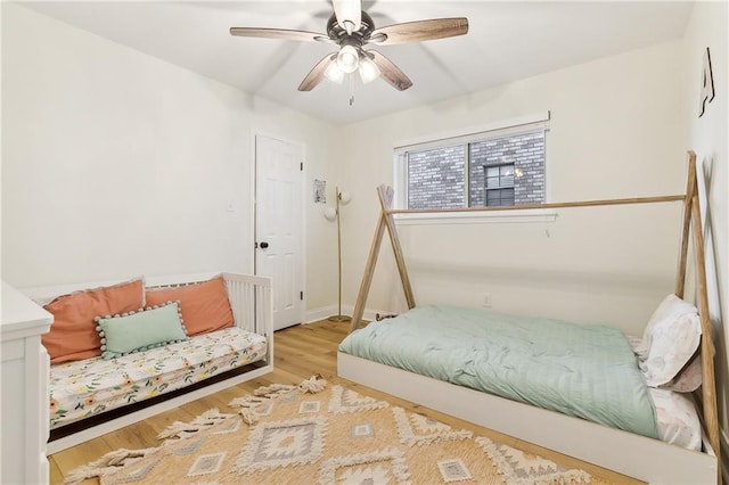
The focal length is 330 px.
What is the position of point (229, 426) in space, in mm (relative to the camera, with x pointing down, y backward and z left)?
(1021, -1857, 749)

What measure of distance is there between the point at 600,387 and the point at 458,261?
1935 millimetres

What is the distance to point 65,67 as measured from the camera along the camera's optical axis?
227cm

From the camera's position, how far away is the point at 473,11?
7.02 ft

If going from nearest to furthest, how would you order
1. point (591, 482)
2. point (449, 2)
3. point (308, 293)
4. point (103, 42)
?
point (591, 482)
point (449, 2)
point (103, 42)
point (308, 293)

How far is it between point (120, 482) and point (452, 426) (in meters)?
1.58

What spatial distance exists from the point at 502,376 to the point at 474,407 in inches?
9.5

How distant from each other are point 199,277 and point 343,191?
2110mm

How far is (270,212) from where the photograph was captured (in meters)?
3.60

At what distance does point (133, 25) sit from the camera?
230 cm

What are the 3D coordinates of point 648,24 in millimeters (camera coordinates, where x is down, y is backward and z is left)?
(-1485, -2279, -1935)

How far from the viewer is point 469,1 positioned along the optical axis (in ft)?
6.72

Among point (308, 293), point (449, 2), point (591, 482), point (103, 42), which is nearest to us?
point (591, 482)

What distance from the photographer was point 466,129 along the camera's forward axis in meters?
3.39

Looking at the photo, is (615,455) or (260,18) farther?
(260,18)

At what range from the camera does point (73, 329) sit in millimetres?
2021

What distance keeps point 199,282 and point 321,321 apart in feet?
5.35

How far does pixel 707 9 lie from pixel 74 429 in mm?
4084

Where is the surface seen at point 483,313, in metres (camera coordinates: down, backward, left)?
(0.63, -2.98, -1.06)

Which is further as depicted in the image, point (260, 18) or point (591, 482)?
point (260, 18)

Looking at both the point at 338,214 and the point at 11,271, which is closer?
the point at 11,271

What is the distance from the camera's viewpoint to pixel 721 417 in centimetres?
162

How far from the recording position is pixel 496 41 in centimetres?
248
